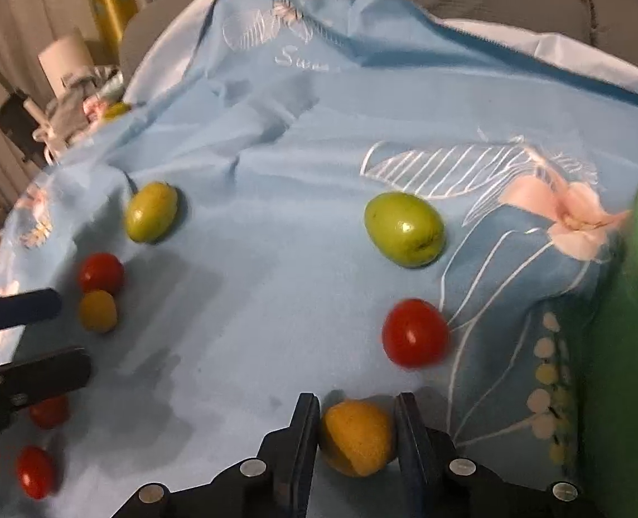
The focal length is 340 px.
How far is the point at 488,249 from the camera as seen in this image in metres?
0.137

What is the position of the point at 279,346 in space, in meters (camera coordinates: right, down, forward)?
(-0.019, 0.040, 0.154)

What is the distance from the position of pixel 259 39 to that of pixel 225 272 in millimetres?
384

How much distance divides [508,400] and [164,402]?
0.151m

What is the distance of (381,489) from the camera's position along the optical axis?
10.1cm

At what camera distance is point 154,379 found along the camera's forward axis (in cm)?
15.6

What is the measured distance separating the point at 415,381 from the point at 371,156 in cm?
12.4

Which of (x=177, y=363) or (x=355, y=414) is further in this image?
(x=177, y=363)

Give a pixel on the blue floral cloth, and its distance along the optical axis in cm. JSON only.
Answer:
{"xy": [258, 168], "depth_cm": 21.2}

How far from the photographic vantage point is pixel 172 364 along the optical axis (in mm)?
160

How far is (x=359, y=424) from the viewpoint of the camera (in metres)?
0.100

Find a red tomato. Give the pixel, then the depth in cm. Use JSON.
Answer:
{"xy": [415, 332], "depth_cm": 12.1}

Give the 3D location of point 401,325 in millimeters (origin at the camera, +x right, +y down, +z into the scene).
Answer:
(31, 25, 124)

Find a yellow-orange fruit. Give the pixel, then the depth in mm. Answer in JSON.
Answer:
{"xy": [358, 445], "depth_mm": 96}

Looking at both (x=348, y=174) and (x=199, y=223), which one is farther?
(x=199, y=223)

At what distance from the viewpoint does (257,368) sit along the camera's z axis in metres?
0.149

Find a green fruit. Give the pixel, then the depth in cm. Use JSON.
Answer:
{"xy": [403, 230], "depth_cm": 15.4}

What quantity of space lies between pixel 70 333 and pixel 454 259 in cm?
24.3

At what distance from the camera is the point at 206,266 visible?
0.654 feet

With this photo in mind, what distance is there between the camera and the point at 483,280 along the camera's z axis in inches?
5.30

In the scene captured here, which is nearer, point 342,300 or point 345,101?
point 342,300
